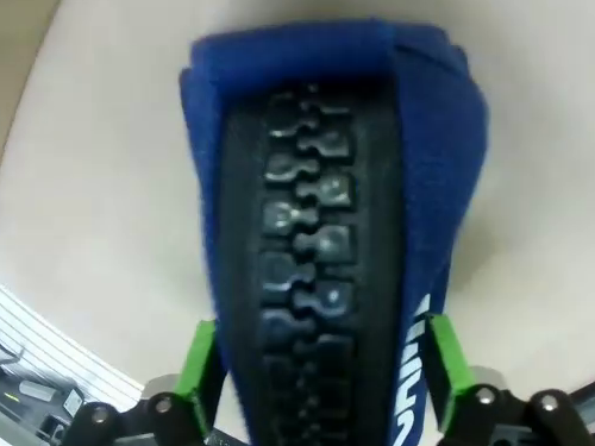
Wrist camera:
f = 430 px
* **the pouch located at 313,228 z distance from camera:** 7 cm.
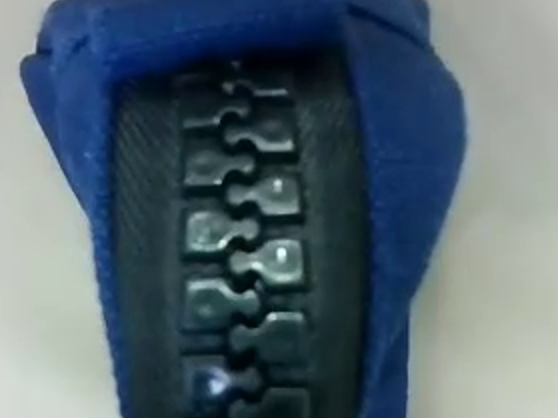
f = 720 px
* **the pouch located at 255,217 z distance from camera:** 7 cm.
